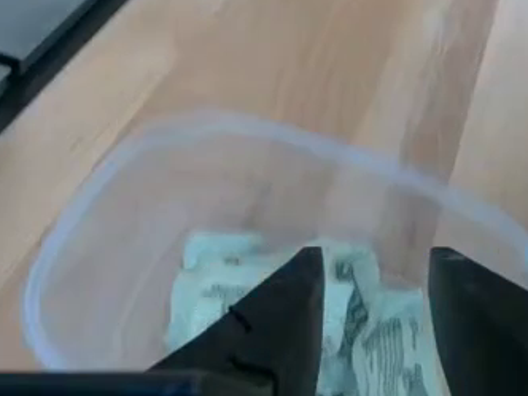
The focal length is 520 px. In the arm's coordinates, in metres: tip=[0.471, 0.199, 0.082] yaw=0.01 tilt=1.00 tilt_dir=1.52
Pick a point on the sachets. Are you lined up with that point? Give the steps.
Sachets: pixel (360, 328)
Spot straight below the gripper: (339, 361)
Offset right in the image ≈ 0.007 m
Offset up in the image ≈ 0.011 m
Image right, in the arm's axes = (cos(yaw), sin(yaw)) = (cos(0.01), sin(0.01)) = (1.000, 0.010)
Image up, in the arm's axes = (-sin(yaw), cos(yaw)) = (-0.010, 1.000)
Move = offset right * image right + offset up * image up = 0.007 * (1.000, 0.010) + 0.011 * (-0.010, 1.000) = (0.007, 0.011) m
New position = tip + move = (0.471, 0.199) + (0.007, 0.011) = (0.478, 0.210) m
Length of the move = sqrt(0.007^2 + 0.011^2) = 0.013 m
Lined up (within 0.02 m)? 0.013 < 0.02, so yes
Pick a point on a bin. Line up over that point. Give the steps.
Bin: pixel (67, 248)
Spot straight below the gripper: (339, 361)
Offset right in the image ≈ -0.098 m
Offset up in the image ≈ 0.040 m
Image right, in the arm's axes = (cos(yaw), sin(yaw)) = (cos(0.01), sin(0.01)) = (1.000, 0.010)
Image up, in the arm's axes = (-sin(yaw), cos(yaw)) = (-0.010, 1.000)
Move = offset right * image right + offset up * image up = -0.098 * (1.000, 0.010) + 0.040 * (-0.010, 1.000) = (-0.098, 0.039) m
New position = tip + move = (0.471, 0.199) + (-0.098, 0.039) = (0.373, 0.238) m
Length of the move = sqrt((-0.098)^2 + 0.039^2) = 0.105 m
Lined up before the move (within 0.02 m)? 0.105 >= 0.02, so no
